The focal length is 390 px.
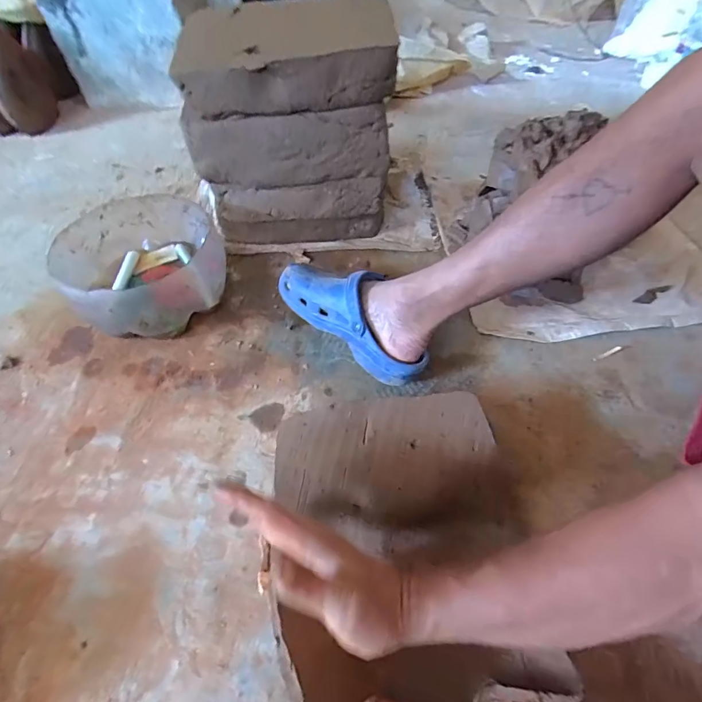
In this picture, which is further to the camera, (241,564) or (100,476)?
(100,476)

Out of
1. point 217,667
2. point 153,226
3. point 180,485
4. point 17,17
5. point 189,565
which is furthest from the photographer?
point 17,17

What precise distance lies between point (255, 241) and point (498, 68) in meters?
1.02

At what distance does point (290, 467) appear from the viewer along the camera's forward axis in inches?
17.09

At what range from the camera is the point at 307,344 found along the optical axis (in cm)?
61.7

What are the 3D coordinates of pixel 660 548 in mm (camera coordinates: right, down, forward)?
(206, 132, 263)

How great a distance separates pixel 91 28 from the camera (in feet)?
3.38

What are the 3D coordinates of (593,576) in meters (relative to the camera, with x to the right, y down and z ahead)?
(0.161, 0.149, 0.262)

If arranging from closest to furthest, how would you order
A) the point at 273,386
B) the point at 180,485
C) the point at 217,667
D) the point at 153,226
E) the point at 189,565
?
1. the point at 217,667
2. the point at 189,565
3. the point at 180,485
4. the point at 273,386
5. the point at 153,226

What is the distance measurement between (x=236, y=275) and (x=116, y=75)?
2.929ft

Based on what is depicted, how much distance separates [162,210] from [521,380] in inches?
25.71

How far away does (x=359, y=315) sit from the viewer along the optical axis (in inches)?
20.83

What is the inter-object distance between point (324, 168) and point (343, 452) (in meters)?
0.43

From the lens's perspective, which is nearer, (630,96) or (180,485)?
(180,485)

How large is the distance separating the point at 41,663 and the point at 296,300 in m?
0.48

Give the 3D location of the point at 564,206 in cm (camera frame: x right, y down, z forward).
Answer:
(21.5, -14.6, 39.9)

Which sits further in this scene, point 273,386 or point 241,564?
point 273,386

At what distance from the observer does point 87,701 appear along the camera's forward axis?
1.204ft

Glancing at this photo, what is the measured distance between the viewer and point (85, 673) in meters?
0.38

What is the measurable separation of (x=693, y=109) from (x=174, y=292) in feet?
1.94

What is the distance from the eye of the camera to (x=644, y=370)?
0.56 meters

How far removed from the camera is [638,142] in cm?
35.1

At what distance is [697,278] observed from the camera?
25.79 inches
